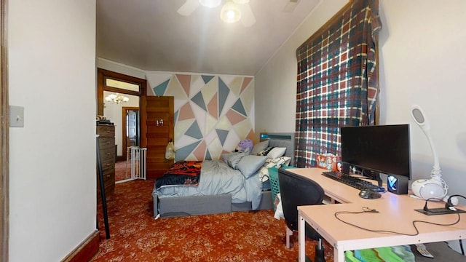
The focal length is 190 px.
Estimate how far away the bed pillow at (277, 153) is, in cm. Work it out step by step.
Endpoints: (267, 153), (284, 153)
True span ≈ 26.7 cm
Span in the image = 284 - 267 = 17 px
Distance from the camera = focal length · true span / span in the image = 190 · 26.7 / 17 = 298.4 cm
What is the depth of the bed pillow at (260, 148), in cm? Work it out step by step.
Endpoints: (250, 152), (268, 141)
True span ≈ 40.2 cm
Span in the image = √((268 - 250)² + (152 - 141)²) = 21 px
Distance from the camera = focal length · true span / span in the image = 190 · 40.2 / 21 = 363.7 cm
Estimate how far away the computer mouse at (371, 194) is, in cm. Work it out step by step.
Endpoints: (358, 194), (381, 194)
True span ≈ 14.1 cm
Span in the image = 381 - 358 = 23 px
Distance from the camera = focal length · true span / span in the image = 190 · 14.1 / 23 = 116.5 cm
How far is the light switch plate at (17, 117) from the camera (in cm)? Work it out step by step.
Endpoints: (16, 105), (16, 127)
True span ≈ 12.5 cm
Span in the image = 127 - 105 = 22 px
Distance from the camera = focal length · true span / span in the image = 190 · 12.5 / 22 = 108.0 cm
